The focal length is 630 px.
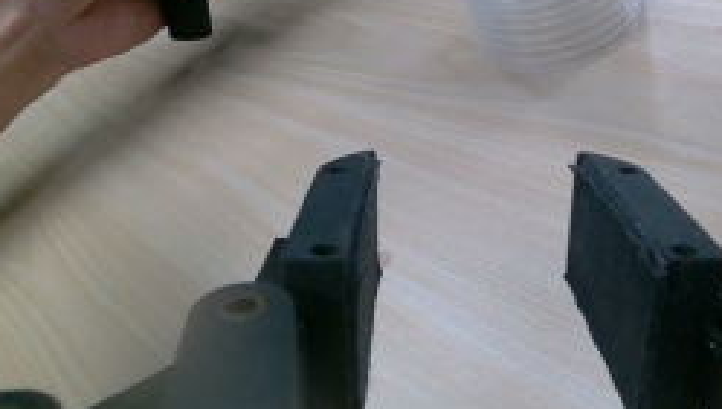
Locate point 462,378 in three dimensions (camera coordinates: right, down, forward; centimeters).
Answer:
(2.7, 4.6, 16.7)

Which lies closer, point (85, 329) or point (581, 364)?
point (581, 364)

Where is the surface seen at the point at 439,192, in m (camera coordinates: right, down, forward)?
(0.028, -0.004, 0.219)

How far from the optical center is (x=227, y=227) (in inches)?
10.04

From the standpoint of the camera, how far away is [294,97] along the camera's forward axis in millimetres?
305

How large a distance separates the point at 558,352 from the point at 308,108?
0.173m

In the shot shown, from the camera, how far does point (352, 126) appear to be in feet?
0.880

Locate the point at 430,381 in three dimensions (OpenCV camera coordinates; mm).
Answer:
(19, 47, 171)

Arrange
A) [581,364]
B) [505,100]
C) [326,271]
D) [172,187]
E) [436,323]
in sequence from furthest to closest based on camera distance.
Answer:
[172,187] → [505,100] → [436,323] → [581,364] → [326,271]

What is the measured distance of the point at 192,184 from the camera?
0.288 meters

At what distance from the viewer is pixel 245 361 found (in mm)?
63

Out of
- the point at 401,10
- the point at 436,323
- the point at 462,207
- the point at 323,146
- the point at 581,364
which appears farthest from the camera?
the point at 401,10

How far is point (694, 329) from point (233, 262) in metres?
0.188

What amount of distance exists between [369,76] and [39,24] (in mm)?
158

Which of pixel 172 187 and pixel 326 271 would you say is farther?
pixel 172 187

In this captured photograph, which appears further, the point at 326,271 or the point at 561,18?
the point at 561,18

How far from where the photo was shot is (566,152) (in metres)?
0.206

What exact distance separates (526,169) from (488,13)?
6.8cm

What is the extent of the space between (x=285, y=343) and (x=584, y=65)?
0.666ft

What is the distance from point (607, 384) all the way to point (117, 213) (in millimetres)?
227

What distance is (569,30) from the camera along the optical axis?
22.4 centimetres

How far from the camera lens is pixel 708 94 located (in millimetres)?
196

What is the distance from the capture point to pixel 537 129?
0.219 m
